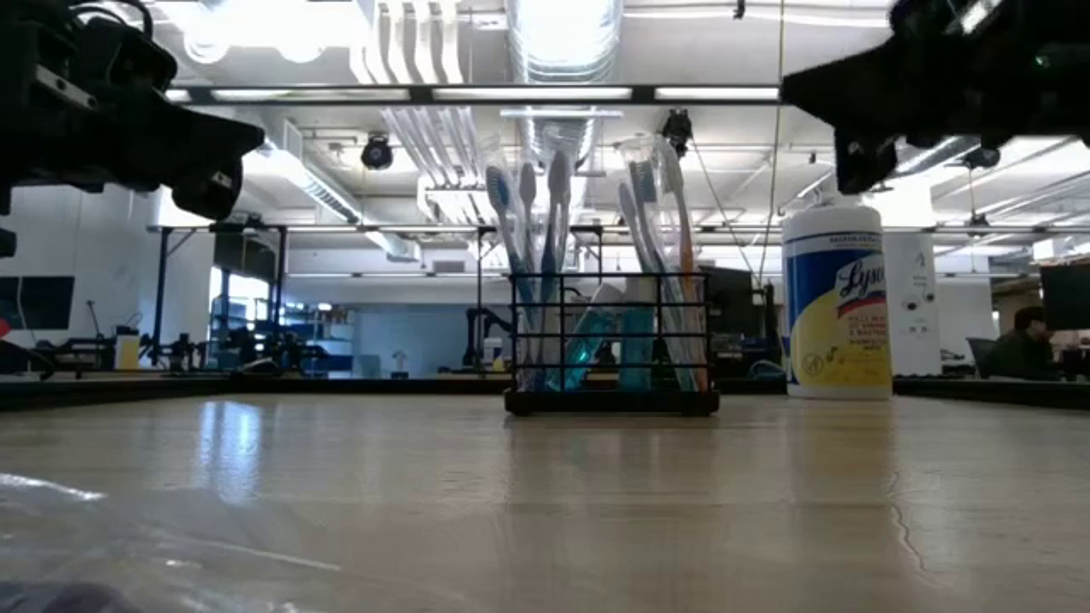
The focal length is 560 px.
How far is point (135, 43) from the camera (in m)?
0.393
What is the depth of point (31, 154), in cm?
37.5
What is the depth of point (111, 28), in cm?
38.5
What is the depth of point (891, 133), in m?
0.377
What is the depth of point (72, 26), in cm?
41.7
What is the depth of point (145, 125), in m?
0.372
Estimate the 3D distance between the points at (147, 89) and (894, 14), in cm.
51.0
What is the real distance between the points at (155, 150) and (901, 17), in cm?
51.0
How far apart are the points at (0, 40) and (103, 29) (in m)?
0.090
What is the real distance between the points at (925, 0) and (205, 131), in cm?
48.1
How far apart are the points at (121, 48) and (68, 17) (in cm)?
7.9
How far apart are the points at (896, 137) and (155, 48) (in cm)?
52.8
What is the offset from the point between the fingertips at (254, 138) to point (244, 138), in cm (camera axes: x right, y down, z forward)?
-0.4, 0.2, -0.6
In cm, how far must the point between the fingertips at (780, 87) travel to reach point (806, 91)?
1.7
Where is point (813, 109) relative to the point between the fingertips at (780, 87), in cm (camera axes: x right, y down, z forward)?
2.0, 1.5, -0.1
